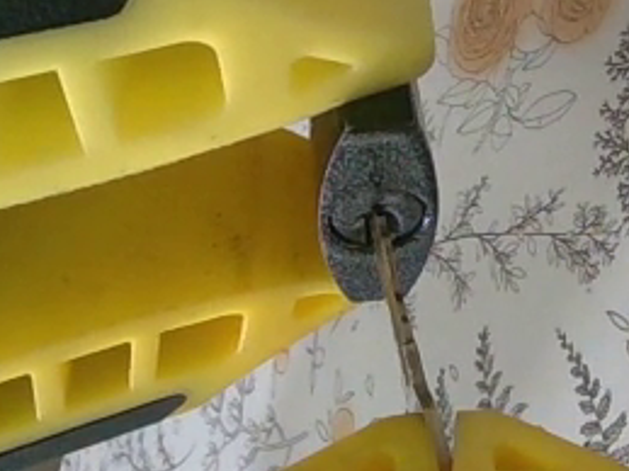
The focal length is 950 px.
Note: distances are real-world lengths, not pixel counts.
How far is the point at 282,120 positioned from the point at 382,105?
0.01 meters

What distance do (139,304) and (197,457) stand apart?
0.965ft

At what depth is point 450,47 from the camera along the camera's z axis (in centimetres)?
27.9

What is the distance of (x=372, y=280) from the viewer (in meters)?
0.11

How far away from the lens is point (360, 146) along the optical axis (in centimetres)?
9.5

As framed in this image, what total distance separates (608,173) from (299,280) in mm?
112

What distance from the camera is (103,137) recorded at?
87 millimetres

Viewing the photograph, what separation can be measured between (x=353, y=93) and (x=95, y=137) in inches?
0.97

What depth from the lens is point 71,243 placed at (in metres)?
0.12

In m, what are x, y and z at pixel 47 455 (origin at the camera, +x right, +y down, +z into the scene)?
(-0.033, 0.027, 0.127)

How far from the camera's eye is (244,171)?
0.404 ft

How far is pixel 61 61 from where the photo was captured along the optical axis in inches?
3.07

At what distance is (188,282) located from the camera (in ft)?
0.37

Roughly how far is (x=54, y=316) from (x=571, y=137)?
143 mm

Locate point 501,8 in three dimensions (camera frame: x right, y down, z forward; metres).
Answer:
(0.052, -0.064, 0.258)

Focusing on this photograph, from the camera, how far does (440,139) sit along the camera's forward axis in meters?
0.27

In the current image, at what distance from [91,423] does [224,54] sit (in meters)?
0.06

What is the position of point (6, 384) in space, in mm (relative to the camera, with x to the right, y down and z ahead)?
(-35, 17, 118)
